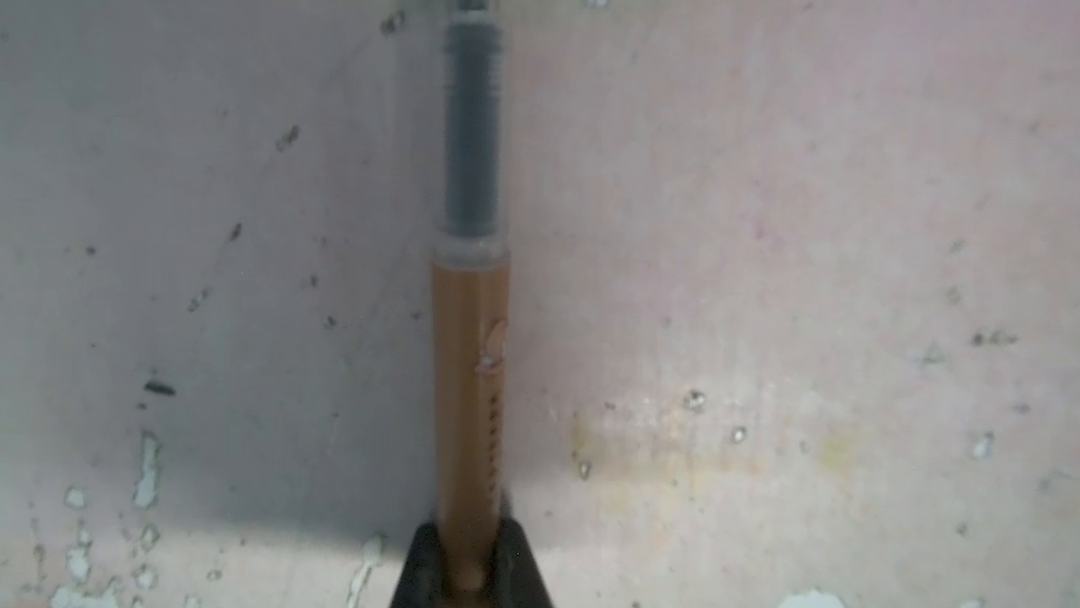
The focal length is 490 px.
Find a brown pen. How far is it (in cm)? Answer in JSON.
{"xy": [471, 244], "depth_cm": 7.2}
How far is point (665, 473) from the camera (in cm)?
8.9
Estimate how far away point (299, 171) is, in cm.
7.5
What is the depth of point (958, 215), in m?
0.07
